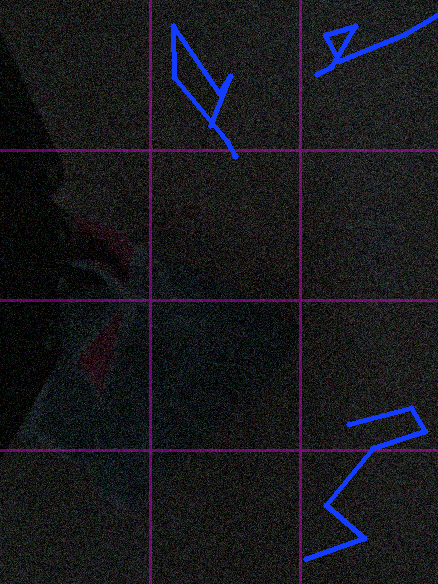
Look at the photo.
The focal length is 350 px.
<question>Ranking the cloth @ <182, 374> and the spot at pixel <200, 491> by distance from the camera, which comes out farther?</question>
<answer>the spot at pixel <200, 491></answer>
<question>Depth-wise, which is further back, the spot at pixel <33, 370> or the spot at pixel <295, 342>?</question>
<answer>the spot at pixel <295, 342></answer>
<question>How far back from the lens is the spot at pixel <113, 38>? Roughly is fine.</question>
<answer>193 mm</answer>
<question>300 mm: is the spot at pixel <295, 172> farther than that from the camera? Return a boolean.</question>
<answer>false</answer>
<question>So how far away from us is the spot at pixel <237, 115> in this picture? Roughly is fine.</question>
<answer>176 mm</answer>
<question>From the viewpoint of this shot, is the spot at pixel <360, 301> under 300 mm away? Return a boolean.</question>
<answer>true</answer>
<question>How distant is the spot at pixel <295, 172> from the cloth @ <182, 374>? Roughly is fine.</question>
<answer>112 mm</answer>
